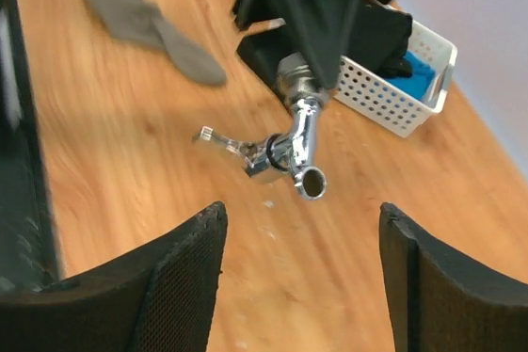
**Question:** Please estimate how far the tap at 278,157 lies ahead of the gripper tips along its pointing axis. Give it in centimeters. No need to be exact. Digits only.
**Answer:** 8

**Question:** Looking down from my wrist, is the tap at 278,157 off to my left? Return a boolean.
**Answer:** true

